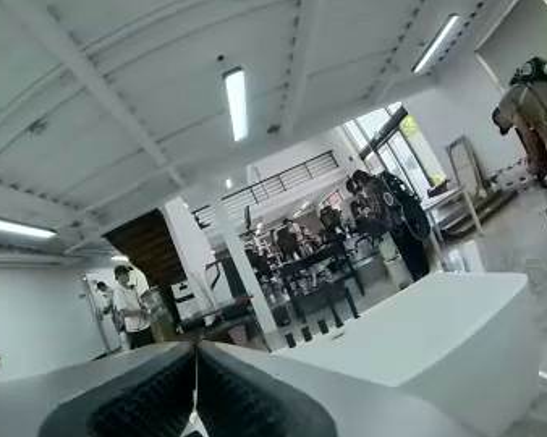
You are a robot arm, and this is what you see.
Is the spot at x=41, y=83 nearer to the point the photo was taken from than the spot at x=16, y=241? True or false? true
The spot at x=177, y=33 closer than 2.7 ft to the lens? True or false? false
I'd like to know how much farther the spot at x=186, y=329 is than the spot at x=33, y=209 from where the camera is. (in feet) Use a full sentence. Behind the spot at x=33, y=209, at a greater camera distance, sits the spot at x=186, y=329, by 6.0 ft.
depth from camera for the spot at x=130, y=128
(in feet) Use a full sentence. In this image, the depth of the spot at x=130, y=128 is roughly 6.3 ft.
